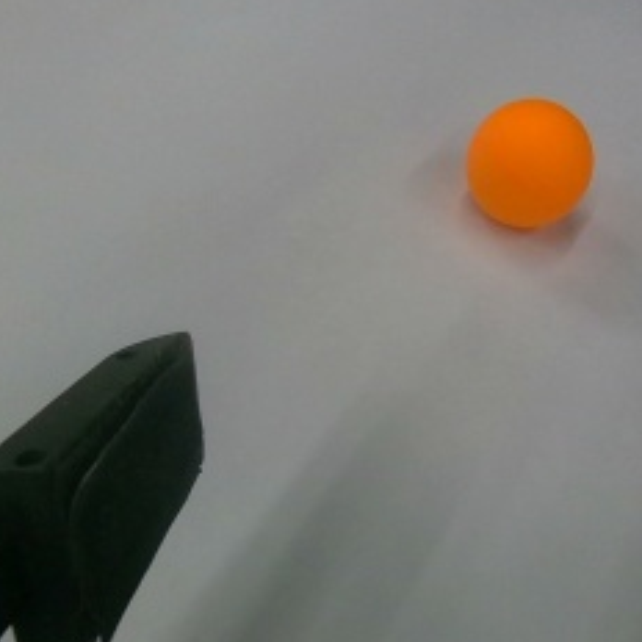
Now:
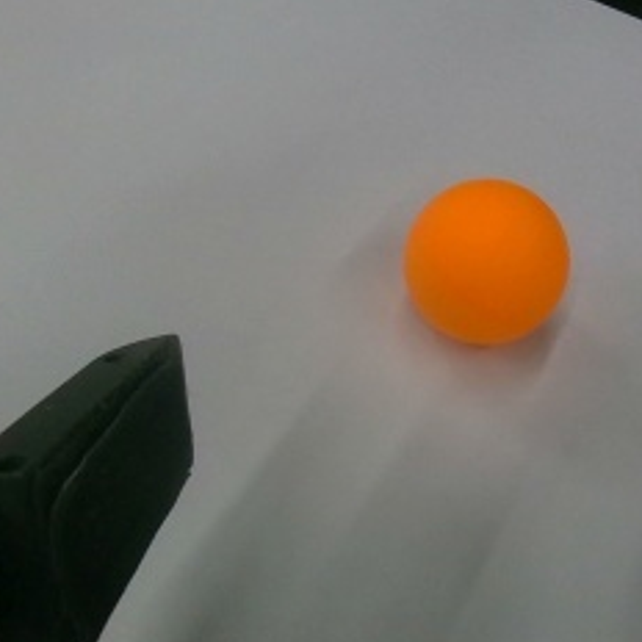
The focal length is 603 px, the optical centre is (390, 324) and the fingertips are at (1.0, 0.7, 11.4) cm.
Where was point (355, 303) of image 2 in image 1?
[423, 200]
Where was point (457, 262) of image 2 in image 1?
[509, 157]
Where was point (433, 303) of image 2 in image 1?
[488, 193]
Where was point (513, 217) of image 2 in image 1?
[552, 127]
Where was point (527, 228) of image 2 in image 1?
[562, 136]
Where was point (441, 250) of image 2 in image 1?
[497, 149]
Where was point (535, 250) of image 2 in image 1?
[568, 153]
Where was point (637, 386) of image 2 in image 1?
out of view
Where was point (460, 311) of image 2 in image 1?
[509, 199]
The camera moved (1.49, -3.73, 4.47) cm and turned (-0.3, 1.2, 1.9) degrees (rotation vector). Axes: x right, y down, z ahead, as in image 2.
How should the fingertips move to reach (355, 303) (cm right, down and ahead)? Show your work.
Same point in image 1: (423, 200)
Lens distortion: small
With the camera's turn undone = (423, 200) rotated by (0.3, -1.2, -1.9) degrees = (406, 196)
Parallax in y = 196 − 303 = -107 px
Pixels from centre = 196 − 324 = -128 px
Depth = (focal length × move down − pixels from centre × move ahead) ÷ parallax = (603 × (-3.73) − (-128) × 4.47) ÷ (-107) = (-2249.19 − (-572.16)) ÷ (-107) = -1677.03 ÷ (-107) = 15.7 cm
Right of the camera = (x − centre x) × depth ÷ focal length = (355 − 390) × 15.7 ÷ 603 = -0.9 cm
Down from the camera = (y − centre y) × depth ÷ focal length = (303 − 324) × 15.7 ÷ 603 = -0.5 cm
Offset = (right, down, depth) − fingertips = (-0.9, -0.5, 15.7) − (1.0, 0.7, 11.4) = (-1.9, -1.2, 4.3) cm
Between the fingers? no
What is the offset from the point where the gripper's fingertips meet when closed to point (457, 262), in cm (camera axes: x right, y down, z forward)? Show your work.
Same point in image 1: (509, 157)
Lens distortion: small
With the camera's turn undone = (509, 157) rotated by (0.3, -1.2, -1.9) degrees = (490, 151)
Parallax in y = 151 − 262 = -111 px
Pixels from centre = 151 − 324 = -173 px
Depth = (focal length × move down − pixels from centre × move ahead) ÷ parallax = (603 × (-3.73) − (-173) × 4.47) ÷ (-111) = (-2249.19 − (-773.31)) ÷ (-111) = -1475.88 ÷ (-111) = 13.3 cm
Right of the camera = (x − centre x) × depth ÷ focal length = (457 − 390) × 13.3 ÷ 603 = 1.5 cm
Down from the camera = (y − centre y) × depth ÷ focal length = (262 − 324) × 13.3 ÷ 603 = -1.4 cm
Offset = (right, down, depth) − fingertips = (1.5, -1.4, 13.3) − (1.0, 0.7, 11.4) = (0.5, -2.1, 1.9) cm
Between the fingers? no
